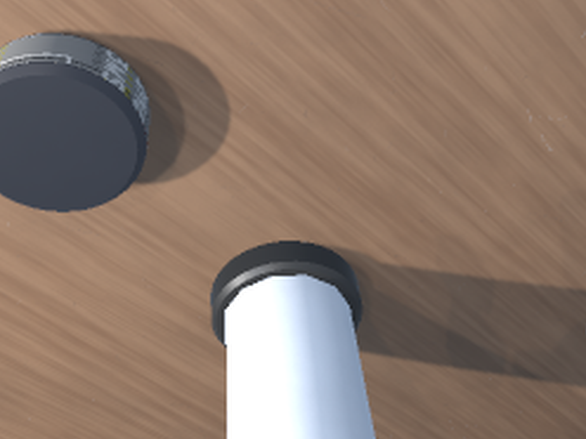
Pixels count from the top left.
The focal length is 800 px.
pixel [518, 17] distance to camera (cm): 38
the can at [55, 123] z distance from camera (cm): 35
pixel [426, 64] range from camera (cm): 39
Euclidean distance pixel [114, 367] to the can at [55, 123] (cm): 22
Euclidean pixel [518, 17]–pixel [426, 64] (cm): 5
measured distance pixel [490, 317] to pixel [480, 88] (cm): 18
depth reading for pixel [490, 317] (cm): 52
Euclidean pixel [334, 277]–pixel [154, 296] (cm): 11
